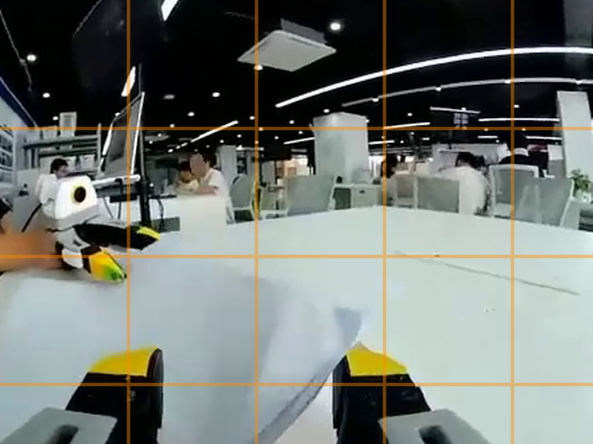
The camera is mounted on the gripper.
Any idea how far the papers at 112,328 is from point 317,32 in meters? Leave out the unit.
3.721
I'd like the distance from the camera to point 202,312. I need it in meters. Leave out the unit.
0.232
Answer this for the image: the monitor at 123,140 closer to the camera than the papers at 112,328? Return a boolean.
false
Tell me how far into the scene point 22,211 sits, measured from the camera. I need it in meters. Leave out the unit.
1.569
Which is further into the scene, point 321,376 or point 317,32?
point 317,32
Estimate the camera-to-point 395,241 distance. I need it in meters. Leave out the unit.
0.509
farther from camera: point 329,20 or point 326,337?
point 329,20
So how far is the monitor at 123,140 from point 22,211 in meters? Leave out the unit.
1.970
